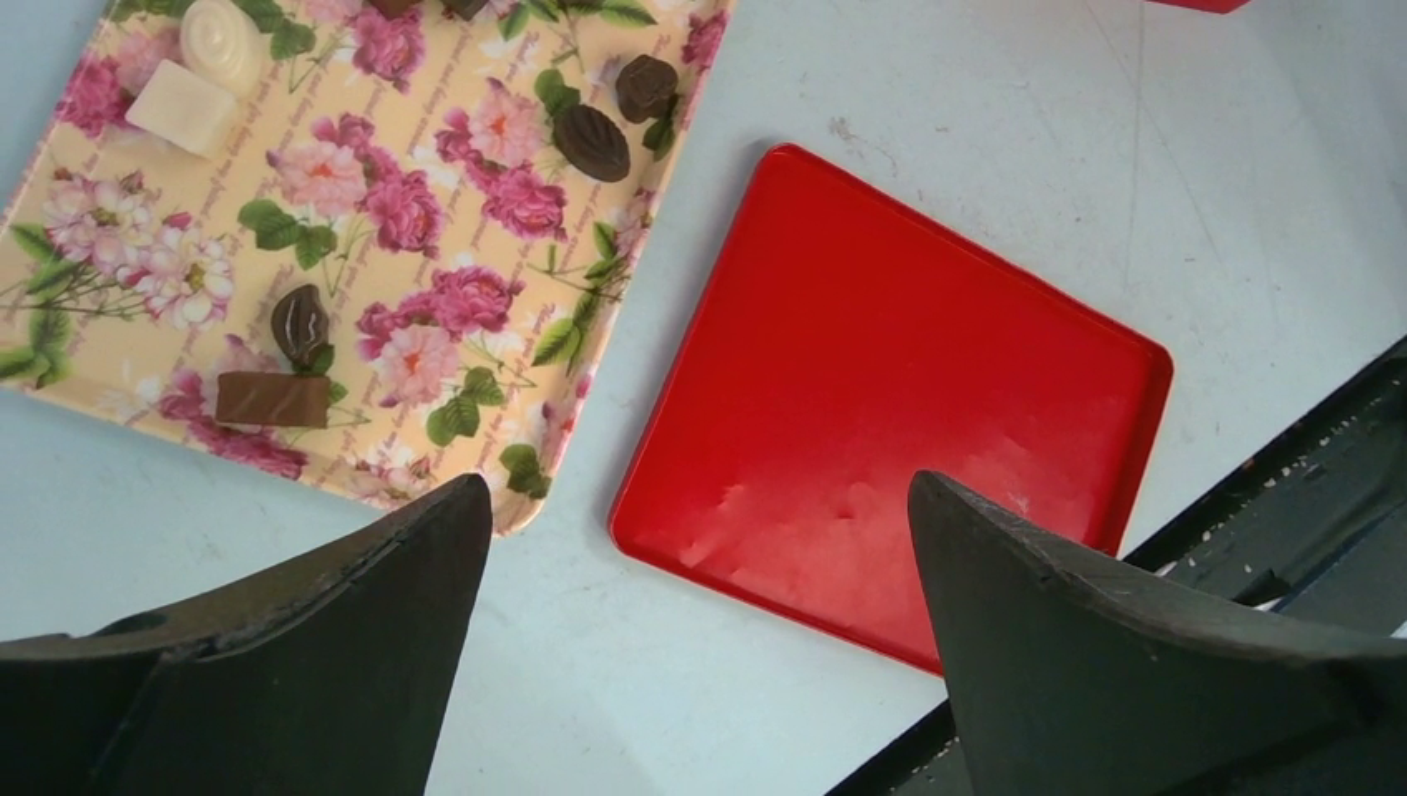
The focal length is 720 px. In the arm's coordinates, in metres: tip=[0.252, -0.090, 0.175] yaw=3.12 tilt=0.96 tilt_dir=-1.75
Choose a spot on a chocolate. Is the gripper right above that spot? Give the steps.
Chocolate: pixel (271, 398)
Going straight down, the gripper lands at: (620, 462)
Gap right in the image: about -0.134 m
Gap up in the image: about 0.026 m
Image right, in the arm's axes = (cos(yaw), sin(yaw)) = (cos(3.12), sin(3.12)) = (-1.000, 0.022)
Image up, in the arm's axes = (-sin(yaw), cos(yaw)) = (-0.022, -1.000)
Move = gap right * image right + gap up * image up = -0.134 * (-1.000, 0.022) + 0.026 * (-0.022, -1.000) = (0.133, -0.029) m
Goal = tip + move = (0.252, -0.090) + (0.133, -0.029) = (0.385, -0.119) m
Distance to move = sqrt(0.133^2 + (-0.029)^2) = 0.136 m
Lined up (within 0.02 m)? 0.136 >= 0.02, so no
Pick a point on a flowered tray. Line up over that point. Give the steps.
Flowered tray: pixel (448, 216)
Going straight down, the gripper lands at: (620, 462)
Gap right in the image: about -0.073 m
Gap up in the image: about 0.103 m
Image right, in the arm's axes = (cos(yaw), sin(yaw)) = (cos(3.12), sin(3.12)) = (-1.000, 0.022)
Image up, in the arm's axes = (-sin(yaw), cos(yaw)) = (-0.022, -1.000)
Move = gap right * image right + gap up * image up = -0.073 * (-1.000, 0.022) + 0.103 * (-0.022, -1.000) = (0.071, -0.105) m
Goal = tip + move = (0.252, -0.090) + (0.071, -0.105) = (0.323, -0.195) m
Distance to move = sqrt(0.071^2 + (-0.105)^2) = 0.127 m
Lined up before moving (within 0.02 m)? 0.127 >= 0.02, so no
